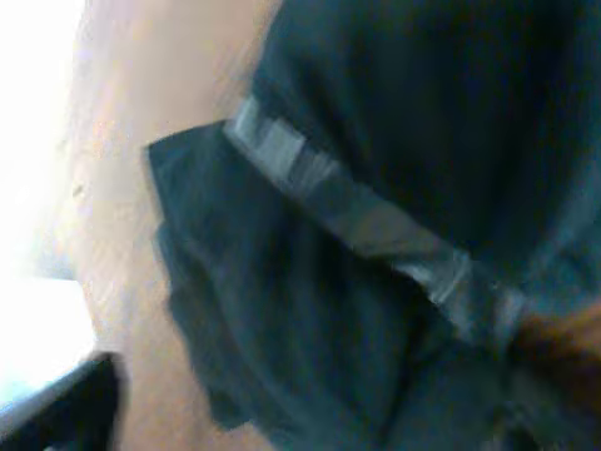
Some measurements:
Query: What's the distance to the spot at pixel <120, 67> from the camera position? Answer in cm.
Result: ~28.1 cm
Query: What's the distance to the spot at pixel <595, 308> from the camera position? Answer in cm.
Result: ~8.8 cm
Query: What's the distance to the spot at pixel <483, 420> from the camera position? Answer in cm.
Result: ~8.7 cm
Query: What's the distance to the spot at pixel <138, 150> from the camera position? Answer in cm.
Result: ~25.5 cm
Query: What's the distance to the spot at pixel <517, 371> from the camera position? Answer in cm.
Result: ~7.6 cm
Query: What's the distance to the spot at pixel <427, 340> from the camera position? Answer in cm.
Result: ~9.9 cm
